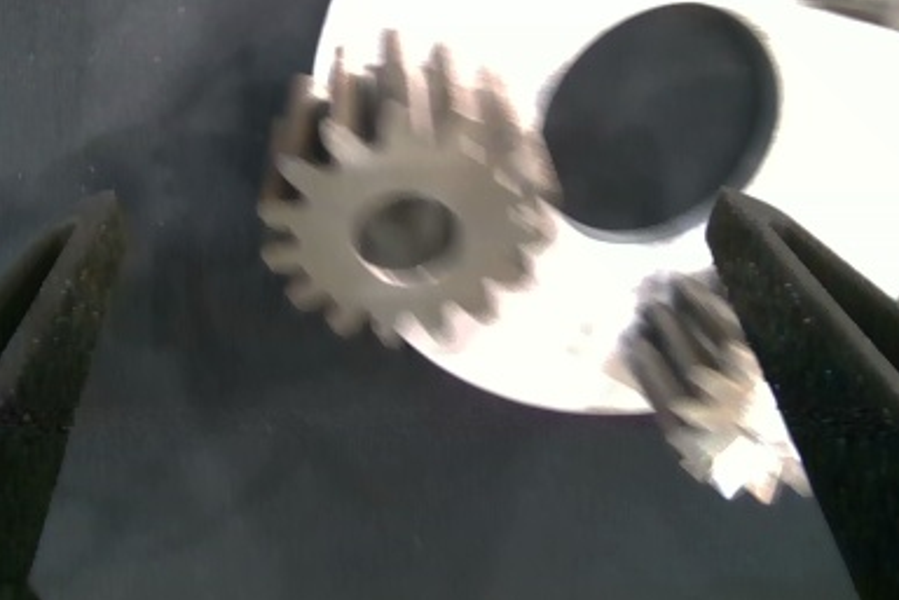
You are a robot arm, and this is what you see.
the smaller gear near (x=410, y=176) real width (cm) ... 4.0
